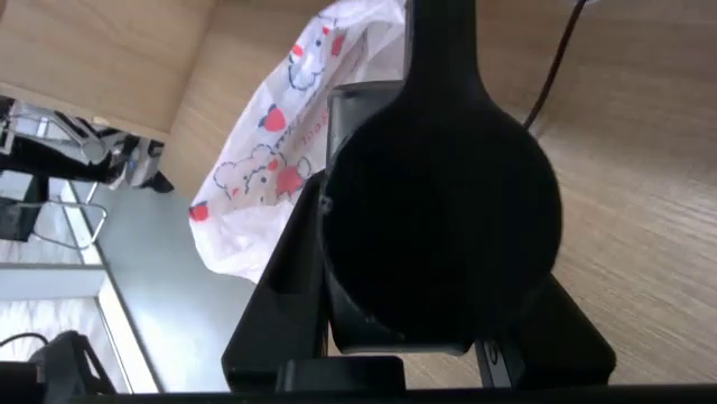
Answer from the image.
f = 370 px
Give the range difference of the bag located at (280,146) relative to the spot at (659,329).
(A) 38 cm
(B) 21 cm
B
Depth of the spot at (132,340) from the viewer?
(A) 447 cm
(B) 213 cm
B
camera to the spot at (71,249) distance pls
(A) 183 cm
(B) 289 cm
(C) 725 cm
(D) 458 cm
B
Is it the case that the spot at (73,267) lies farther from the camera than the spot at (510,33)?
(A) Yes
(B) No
A
